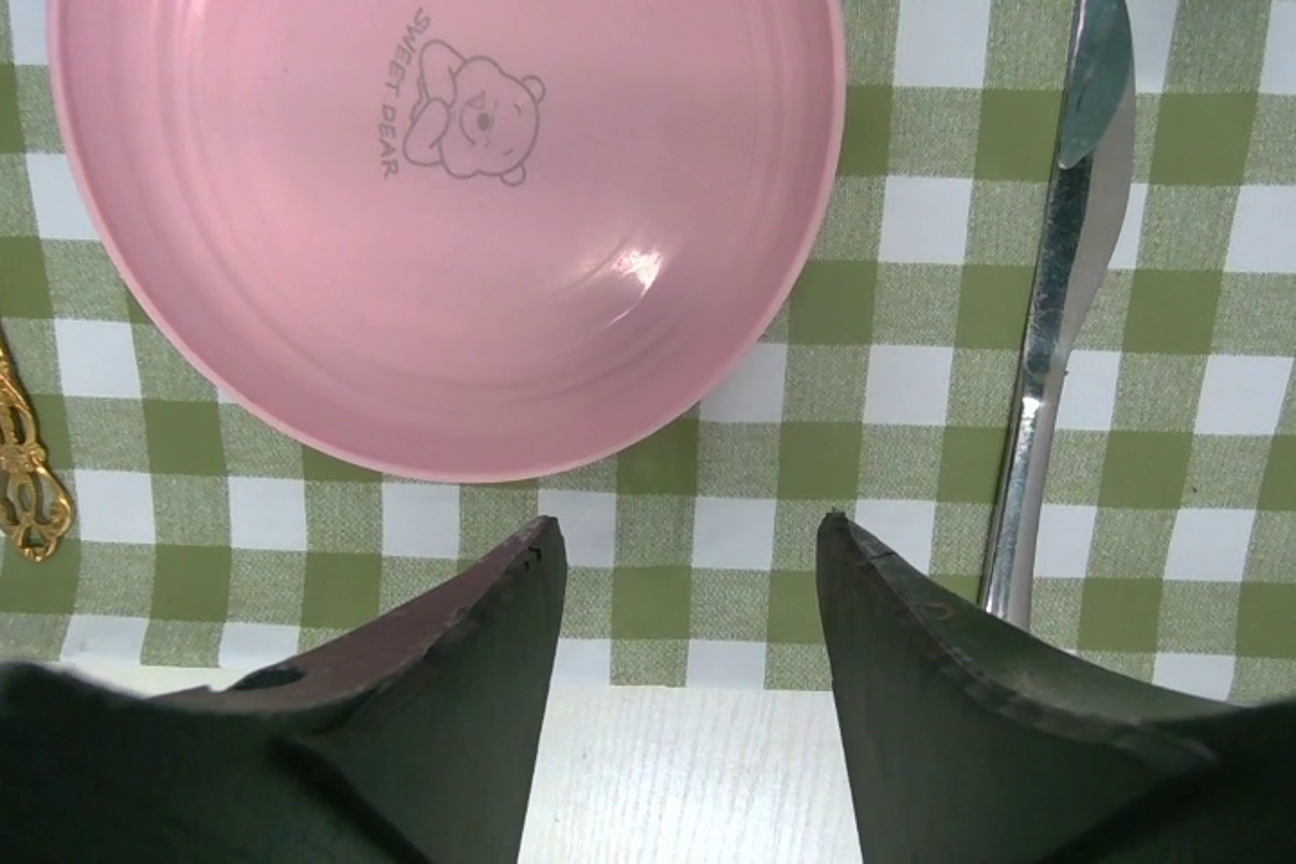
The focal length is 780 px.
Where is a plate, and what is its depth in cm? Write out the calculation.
Position in the image: (458, 211)
Edges: (103, 241), (812, 241)
Apparent size = 812 - 103 = 709 px
True size ≈ 18.4 cm
Distance from the camera = focal length * true size / apparent size = 780 * 18.4 / 709 = 20.2 cm
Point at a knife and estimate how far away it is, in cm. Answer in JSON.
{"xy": [1088, 180], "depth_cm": 21.8}
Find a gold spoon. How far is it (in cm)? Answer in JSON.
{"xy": [33, 504], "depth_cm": 24.8}
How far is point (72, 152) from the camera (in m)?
0.195
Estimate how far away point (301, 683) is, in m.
0.070
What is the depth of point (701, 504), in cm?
24.2
